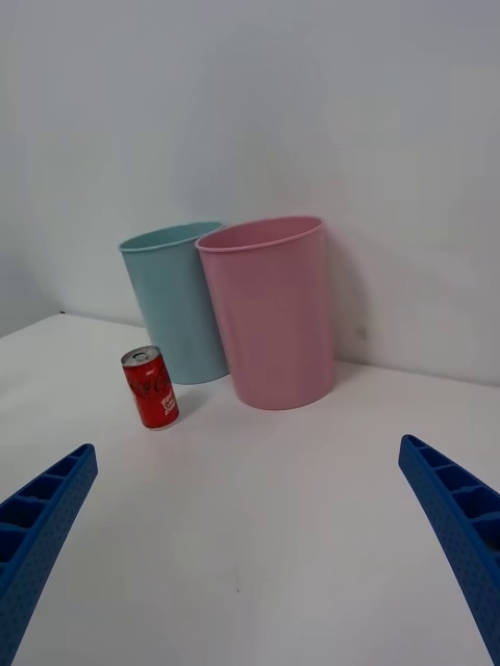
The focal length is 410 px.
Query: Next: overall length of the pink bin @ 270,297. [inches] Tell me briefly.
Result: It comes to about 10.3 in.
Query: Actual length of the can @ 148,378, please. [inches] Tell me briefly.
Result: Maybe 4.3 in.
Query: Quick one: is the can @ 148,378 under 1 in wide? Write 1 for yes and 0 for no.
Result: 0
